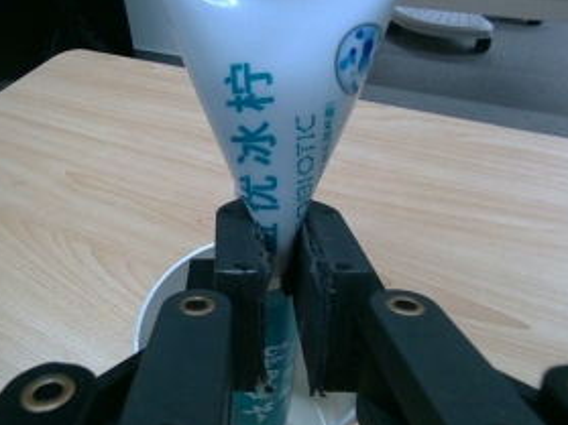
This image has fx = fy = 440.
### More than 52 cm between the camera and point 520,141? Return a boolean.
False

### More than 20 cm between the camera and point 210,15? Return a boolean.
False

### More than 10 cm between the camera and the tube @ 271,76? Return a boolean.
False

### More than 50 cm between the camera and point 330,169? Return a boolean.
False

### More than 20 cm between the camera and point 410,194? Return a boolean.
True

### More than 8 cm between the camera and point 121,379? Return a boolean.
False

